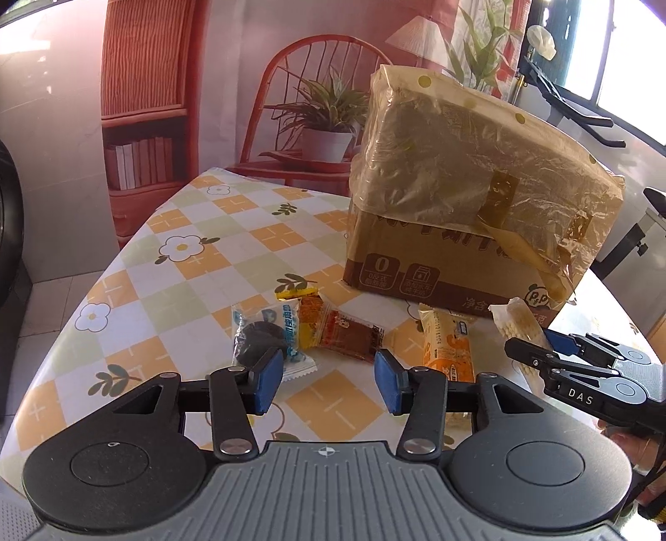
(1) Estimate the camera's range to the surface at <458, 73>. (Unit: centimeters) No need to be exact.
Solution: I'd estimate 73 cm.
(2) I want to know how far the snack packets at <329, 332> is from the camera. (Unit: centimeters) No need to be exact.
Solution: It's roughly 27 cm from the lens.
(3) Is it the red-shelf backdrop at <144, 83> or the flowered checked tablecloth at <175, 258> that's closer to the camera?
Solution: Closer: the flowered checked tablecloth
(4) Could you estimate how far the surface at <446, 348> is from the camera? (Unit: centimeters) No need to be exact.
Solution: Estimated at 25 cm.
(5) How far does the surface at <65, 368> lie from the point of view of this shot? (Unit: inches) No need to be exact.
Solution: Estimated at 7 in.
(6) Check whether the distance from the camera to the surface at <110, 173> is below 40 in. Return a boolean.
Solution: true
